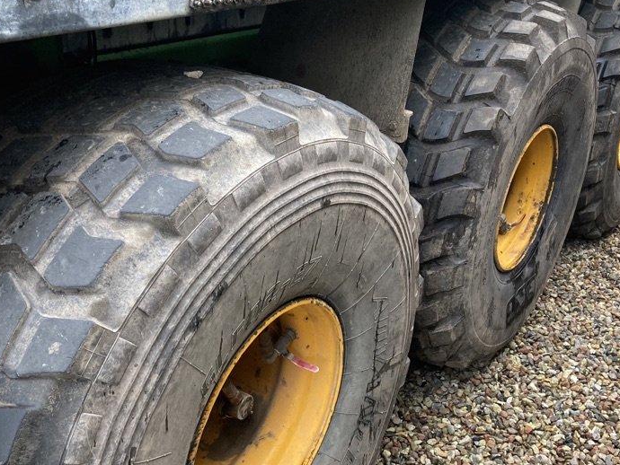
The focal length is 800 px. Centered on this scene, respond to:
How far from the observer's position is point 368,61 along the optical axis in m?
2.03

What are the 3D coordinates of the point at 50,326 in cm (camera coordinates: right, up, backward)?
(-35, -13, -108)

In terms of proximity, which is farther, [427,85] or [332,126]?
[427,85]

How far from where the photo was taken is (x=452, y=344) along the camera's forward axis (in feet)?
7.81

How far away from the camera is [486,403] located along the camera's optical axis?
2609mm

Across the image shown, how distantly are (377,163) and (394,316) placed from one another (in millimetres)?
412

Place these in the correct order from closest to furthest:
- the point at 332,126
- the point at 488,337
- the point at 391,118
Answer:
the point at 332,126, the point at 391,118, the point at 488,337

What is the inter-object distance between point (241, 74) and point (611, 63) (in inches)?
88.0

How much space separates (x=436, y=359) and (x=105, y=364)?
1.51 meters

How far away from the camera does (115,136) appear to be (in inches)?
50.5

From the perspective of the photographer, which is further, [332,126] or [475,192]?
[475,192]

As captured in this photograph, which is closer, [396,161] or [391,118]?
[396,161]

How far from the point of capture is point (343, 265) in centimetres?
162

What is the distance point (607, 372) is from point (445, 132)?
120cm

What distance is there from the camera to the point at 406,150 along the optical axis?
229 cm

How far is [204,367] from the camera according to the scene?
4.20ft

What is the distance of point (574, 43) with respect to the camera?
2528 mm

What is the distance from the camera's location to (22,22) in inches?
37.8

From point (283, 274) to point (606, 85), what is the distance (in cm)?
238

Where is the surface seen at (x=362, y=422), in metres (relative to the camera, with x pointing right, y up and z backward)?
(0.13, -0.46, -1.90)

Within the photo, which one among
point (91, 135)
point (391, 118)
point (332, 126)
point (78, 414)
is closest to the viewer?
point (78, 414)

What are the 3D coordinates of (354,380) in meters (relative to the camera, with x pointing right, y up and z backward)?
(0.10, -0.34, -1.83)

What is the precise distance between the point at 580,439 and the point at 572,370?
381 millimetres
